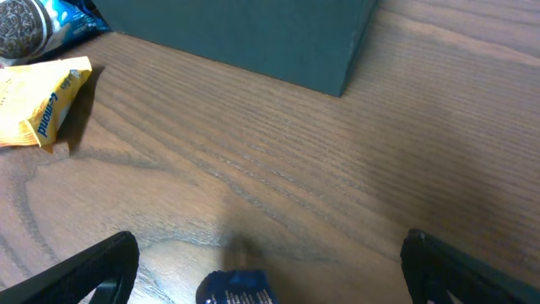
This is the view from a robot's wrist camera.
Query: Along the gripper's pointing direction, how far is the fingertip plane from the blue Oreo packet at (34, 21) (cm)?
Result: 15 cm
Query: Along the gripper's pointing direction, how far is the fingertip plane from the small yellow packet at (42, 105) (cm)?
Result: 9 cm
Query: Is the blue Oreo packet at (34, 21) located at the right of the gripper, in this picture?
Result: No
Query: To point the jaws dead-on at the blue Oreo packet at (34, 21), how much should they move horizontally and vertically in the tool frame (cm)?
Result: Left by 17 cm, then up by 7 cm
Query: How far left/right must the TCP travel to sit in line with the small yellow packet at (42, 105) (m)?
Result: Left by 0.14 m
